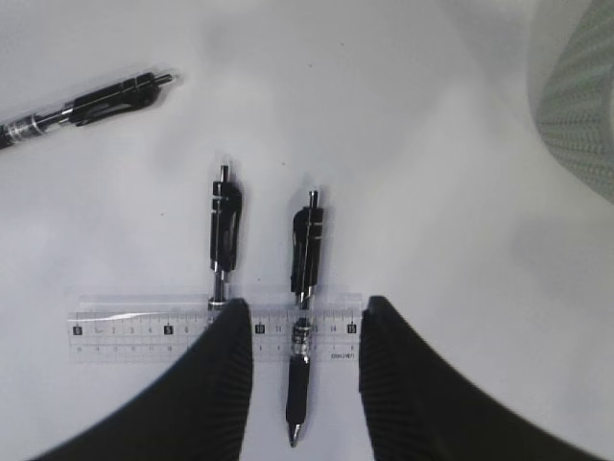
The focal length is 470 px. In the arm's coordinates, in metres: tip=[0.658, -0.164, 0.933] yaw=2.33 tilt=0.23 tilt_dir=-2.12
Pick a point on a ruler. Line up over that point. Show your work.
Ruler: pixel (113, 330)
Spot straight below the gripper: (314, 209)
Offset right in the image ≈ -0.111 m
Offset up in the image ≈ -0.069 m
Image right, in the arm's axes = (cos(yaw), sin(yaw)) = (cos(2.33), sin(2.33)) = (-0.688, 0.725)
Image up, in the arm's axes = (-sin(yaw), cos(yaw)) = (-0.725, -0.688)
Move = offset right * image right + offset up * image up = -0.111 * (-0.688, 0.725) + (-0.069) * (-0.725, -0.688) = (0.126, -0.033) m
New position = tip + move = (0.658, -0.164) + (0.126, -0.033) = (0.784, -0.197) m
Distance to move = sqrt(0.126^2 + (-0.033)^2) = 0.130 m
Lined up already (within 0.02 m)? 0.130 >= 0.02, so no
